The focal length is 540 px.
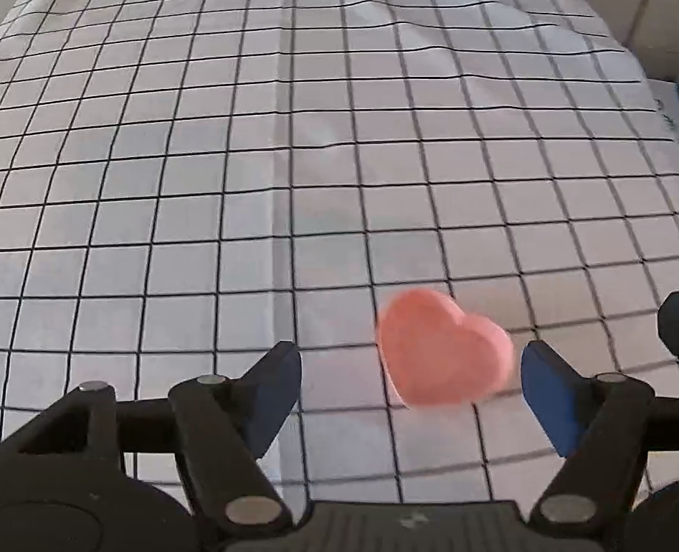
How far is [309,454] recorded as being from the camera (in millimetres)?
273

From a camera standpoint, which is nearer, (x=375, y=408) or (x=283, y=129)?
(x=375, y=408)

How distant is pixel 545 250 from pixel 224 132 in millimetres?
244

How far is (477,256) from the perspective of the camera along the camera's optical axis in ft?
1.089

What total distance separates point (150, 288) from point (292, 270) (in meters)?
0.091

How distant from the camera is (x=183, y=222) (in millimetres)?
346

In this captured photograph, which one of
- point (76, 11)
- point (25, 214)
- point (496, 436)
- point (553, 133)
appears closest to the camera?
point (496, 436)

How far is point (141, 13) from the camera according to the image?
18.54 inches

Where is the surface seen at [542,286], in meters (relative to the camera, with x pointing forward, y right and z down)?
(0.320, 0.126, 0.008)

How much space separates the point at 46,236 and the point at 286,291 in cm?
18.0

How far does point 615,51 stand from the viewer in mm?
435

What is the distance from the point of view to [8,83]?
0.423 meters

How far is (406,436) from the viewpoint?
277 millimetres

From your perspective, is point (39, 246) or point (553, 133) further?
point (553, 133)

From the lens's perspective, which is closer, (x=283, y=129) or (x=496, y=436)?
(x=496, y=436)

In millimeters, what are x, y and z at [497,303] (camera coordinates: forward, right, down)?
(315, 95, 17)

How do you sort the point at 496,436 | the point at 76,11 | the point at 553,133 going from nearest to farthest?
1. the point at 496,436
2. the point at 553,133
3. the point at 76,11

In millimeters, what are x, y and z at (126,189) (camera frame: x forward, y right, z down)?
(359, -153, -58)

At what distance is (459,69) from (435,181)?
13.0cm

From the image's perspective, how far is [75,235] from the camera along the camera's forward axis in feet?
1.113

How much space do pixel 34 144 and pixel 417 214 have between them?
31.4 cm

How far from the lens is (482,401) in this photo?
0.935ft

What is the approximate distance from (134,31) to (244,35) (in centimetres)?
11.6
